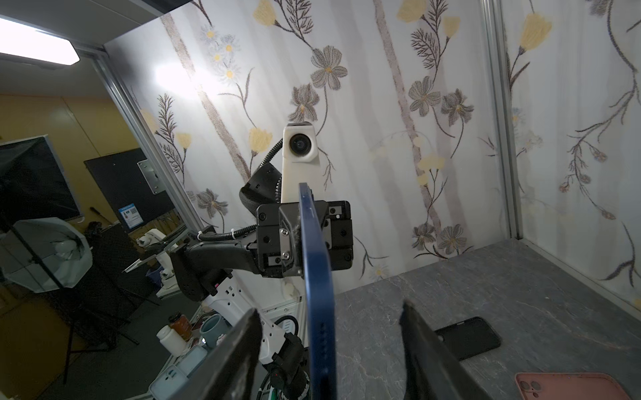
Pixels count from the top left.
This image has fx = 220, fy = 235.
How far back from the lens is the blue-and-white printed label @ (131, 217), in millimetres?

729 mm

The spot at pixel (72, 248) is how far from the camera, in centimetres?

239.0 cm

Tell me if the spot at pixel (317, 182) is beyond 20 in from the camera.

no

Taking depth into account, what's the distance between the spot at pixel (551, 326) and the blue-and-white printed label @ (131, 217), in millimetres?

1173 mm

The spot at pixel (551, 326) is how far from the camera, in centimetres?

50.4 cm

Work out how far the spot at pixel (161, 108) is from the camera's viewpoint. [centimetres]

67.5 cm

